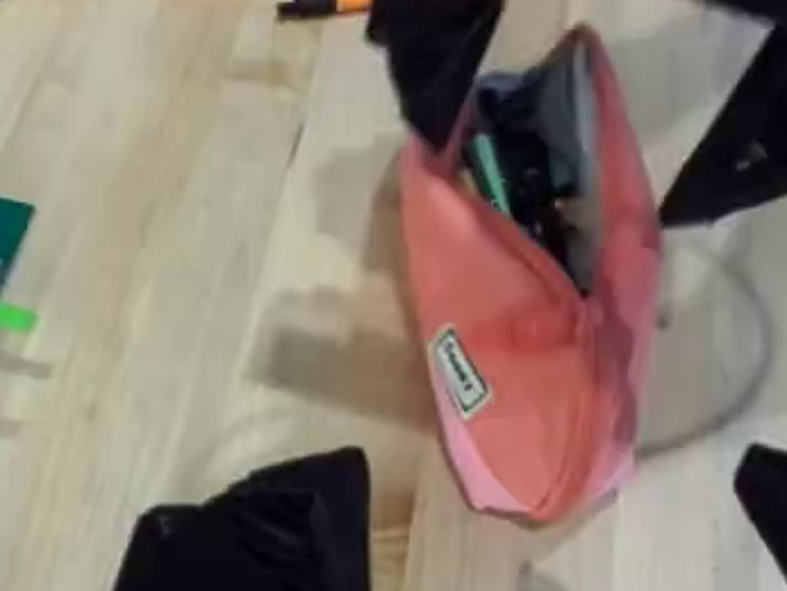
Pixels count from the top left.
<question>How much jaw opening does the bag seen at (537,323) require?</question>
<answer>10.5 centimeters.</answer>
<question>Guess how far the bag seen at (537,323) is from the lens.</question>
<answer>30.5 centimeters.</answer>
